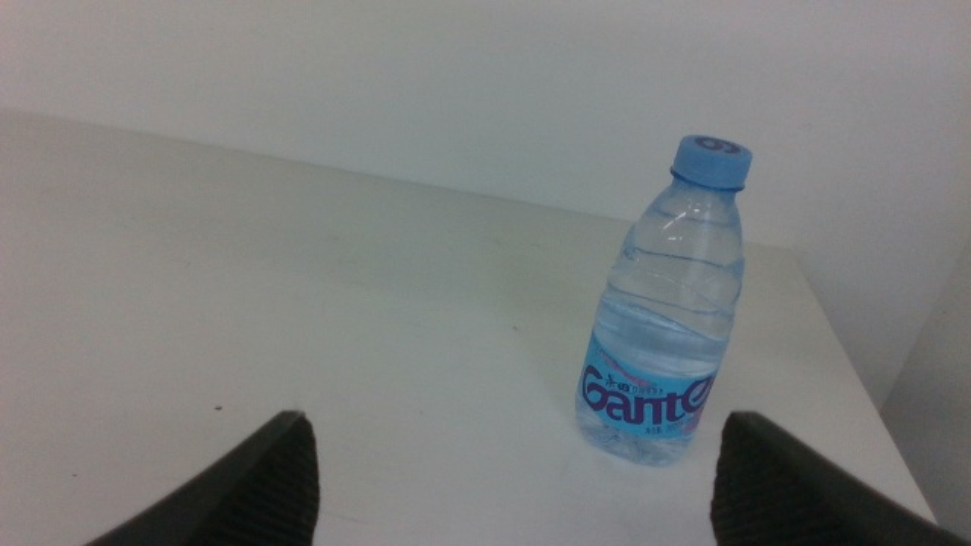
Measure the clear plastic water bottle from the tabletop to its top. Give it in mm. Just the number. 166
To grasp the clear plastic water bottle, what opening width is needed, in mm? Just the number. 60
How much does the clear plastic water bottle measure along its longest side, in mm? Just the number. 165
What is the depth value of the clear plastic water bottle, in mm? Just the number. 318
